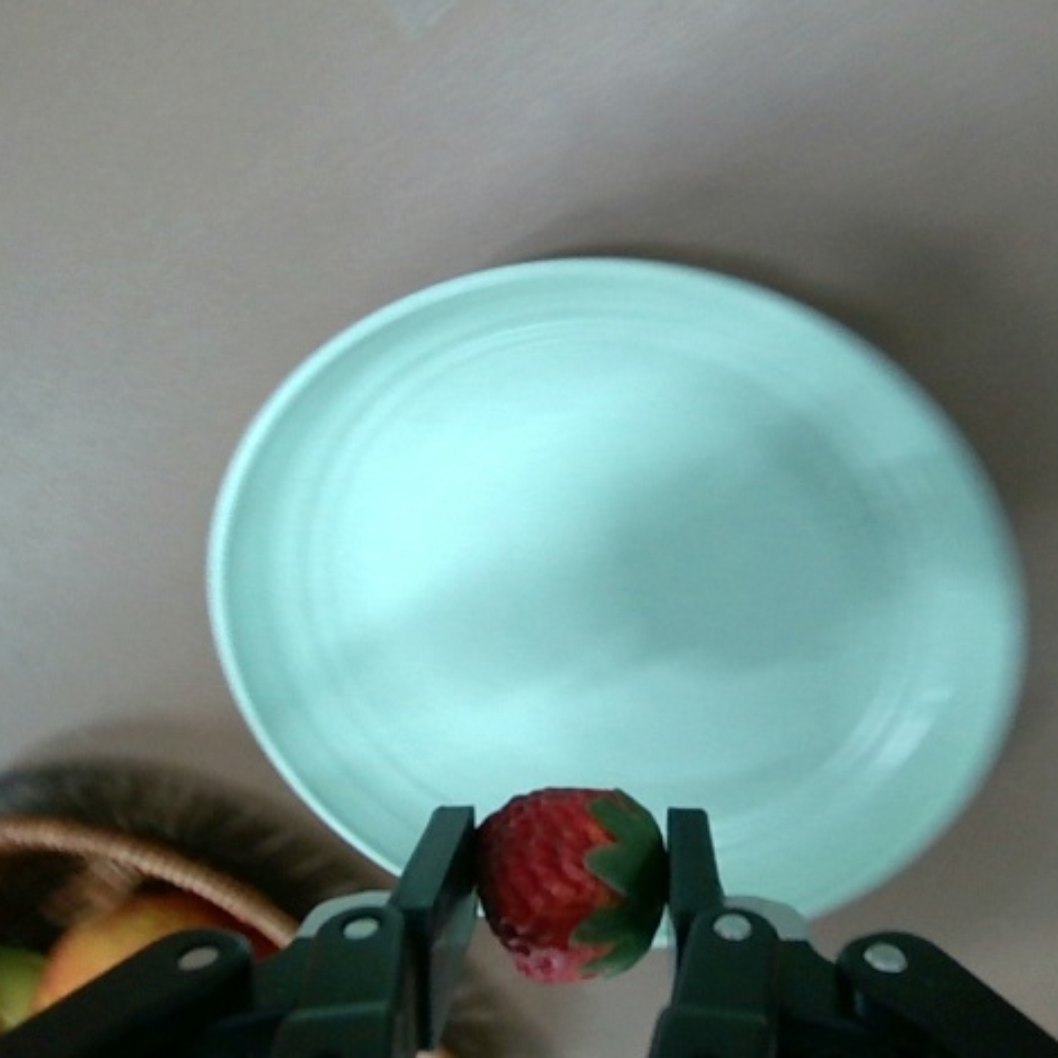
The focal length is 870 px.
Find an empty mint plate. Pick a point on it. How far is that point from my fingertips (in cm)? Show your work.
Where the fingertips would meet: at (567, 857), depth ≈ 16.4 cm
Empty mint plate: at (616, 542), depth ≈ 22.5 cm
Forward = object depth − fingertip depth = 22.5 − 16.4 = 6.1 cm
Right of the fingertips ≈ 0.9 cm
Down from the fingertips ≈ -5.9 cm
Distance = √(forward² + right² + down²) = √(6.1² + 0.9² + (-5.9)²) = 8.5 cm
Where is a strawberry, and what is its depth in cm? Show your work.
Position in the image: (569, 879)
Edges: (572, 789), (572, 982)
Size in pixels = 982 − 789 = 193 px
True size ≈ 3.1 cm
Depth = focal length × true size / size in pixels = 870 × 3.1 / 193 = 14.0 cm
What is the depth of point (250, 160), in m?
0.198
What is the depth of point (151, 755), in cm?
28.3
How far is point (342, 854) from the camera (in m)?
0.293
